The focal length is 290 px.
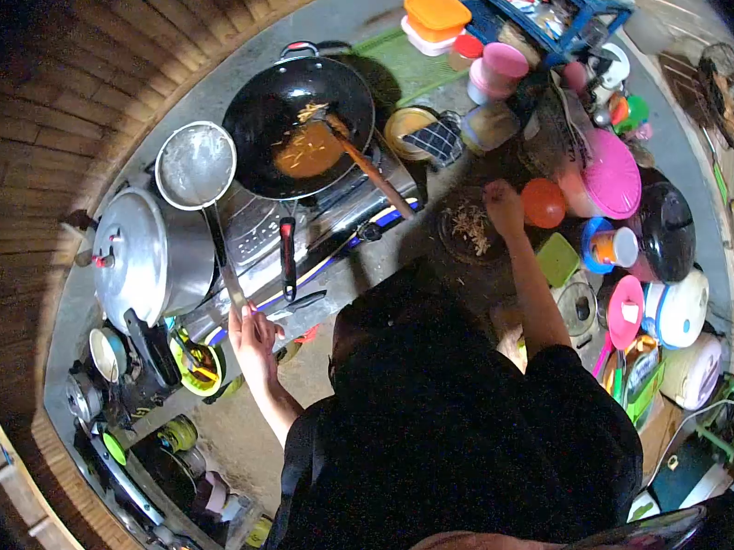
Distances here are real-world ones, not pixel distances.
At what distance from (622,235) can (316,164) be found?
2.259 ft

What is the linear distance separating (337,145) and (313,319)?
0.439 m

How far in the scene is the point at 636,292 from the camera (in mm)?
517

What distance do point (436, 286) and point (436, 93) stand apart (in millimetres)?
527

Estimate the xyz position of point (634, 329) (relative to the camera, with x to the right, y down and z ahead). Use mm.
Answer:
(767, 148, 529)

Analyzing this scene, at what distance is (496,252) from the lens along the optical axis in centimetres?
64.9

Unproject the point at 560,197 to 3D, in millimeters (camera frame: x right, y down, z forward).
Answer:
(472, -195, 562)

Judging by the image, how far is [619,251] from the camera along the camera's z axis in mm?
437

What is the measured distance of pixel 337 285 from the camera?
71.6 cm

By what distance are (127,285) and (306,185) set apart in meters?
0.424

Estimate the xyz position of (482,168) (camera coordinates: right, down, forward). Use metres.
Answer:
(0.285, -0.269, 0.630)

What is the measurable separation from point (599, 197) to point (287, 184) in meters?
0.686

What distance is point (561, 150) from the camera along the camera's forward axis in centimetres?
52.7

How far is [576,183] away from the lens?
0.544 meters

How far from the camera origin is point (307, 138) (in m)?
0.554

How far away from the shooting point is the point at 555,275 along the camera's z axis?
600mm

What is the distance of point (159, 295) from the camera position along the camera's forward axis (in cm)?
41.6

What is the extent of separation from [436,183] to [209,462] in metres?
2.186
